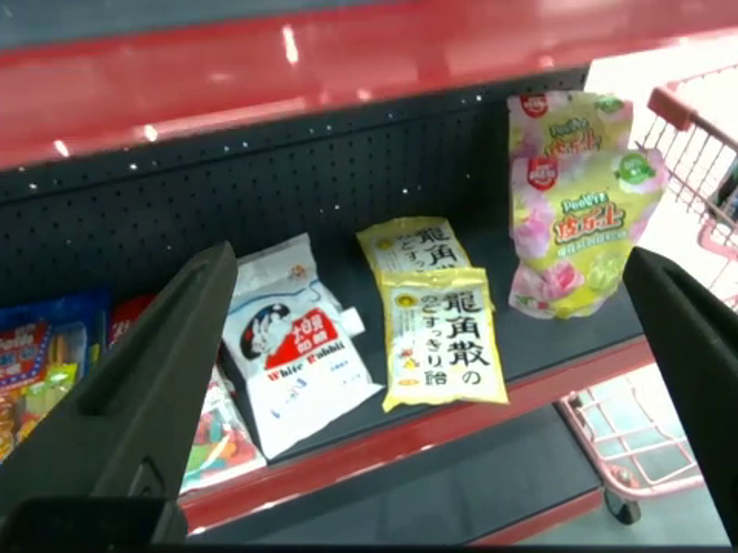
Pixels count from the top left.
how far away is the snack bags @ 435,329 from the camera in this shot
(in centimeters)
57.4 cm, roughly.
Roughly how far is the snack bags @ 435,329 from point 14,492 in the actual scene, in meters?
They're about 0.521 m apart.
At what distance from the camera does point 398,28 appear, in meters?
Looks like 0.231 m.
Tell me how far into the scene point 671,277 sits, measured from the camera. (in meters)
Somewhere near 0.111 m.
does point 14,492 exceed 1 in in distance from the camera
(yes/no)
yes
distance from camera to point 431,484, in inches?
I'd say 33.1 in.
